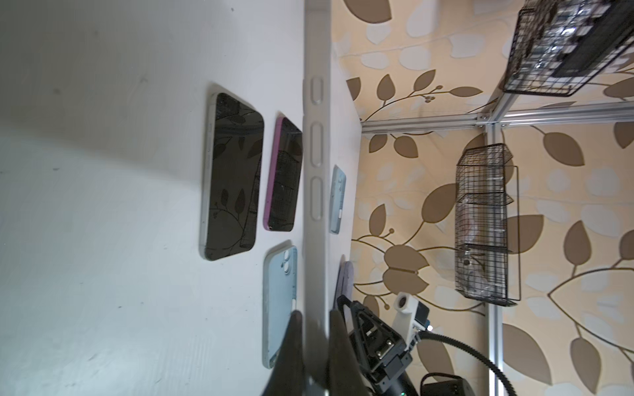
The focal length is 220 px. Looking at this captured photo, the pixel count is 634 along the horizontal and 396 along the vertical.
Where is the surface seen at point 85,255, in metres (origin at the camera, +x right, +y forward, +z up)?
(-0.135, 0.129, -0.031)

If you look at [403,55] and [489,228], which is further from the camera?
[489,228]

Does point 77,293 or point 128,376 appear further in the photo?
point 128,376

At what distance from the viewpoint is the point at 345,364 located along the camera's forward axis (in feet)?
0.214

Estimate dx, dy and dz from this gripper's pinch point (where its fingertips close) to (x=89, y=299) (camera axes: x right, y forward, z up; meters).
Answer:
(-0.135, 0.037, -0.005)

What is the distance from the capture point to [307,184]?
0.075 meters

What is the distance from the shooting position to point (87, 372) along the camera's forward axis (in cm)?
13.2

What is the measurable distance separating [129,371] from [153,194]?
0.381 ft

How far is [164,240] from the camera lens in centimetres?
17.0

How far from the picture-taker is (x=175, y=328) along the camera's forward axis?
18.2cm

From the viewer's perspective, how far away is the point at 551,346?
22.08 inches

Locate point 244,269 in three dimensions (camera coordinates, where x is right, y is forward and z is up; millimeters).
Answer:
(-84, 257, -78)

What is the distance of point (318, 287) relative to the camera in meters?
0.075

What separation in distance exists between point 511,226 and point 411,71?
502 mm

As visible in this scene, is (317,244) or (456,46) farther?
(456,46)

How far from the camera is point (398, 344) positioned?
310 millimetres

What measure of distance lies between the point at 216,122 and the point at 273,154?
0.325ft

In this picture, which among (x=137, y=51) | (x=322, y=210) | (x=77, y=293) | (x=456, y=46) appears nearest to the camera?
(x=322, y=210)

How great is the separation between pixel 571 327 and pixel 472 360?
0.806 ft

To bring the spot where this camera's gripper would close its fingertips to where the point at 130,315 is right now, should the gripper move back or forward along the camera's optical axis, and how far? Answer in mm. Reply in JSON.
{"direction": "forward", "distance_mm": 57}

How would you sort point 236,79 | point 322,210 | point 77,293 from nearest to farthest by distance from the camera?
1. point 322,210
2. point 77,293
3. point 236,79

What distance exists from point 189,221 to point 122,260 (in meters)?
0.051

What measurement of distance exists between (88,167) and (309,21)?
5.78 inches

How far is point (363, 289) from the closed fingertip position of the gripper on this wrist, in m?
0.728

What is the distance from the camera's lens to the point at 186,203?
185mm

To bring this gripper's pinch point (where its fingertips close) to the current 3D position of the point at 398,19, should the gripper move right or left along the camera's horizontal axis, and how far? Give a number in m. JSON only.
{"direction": "right", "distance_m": 0.169}

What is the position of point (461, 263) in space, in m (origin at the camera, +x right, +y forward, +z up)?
(0.378, 0.576, -0.160)
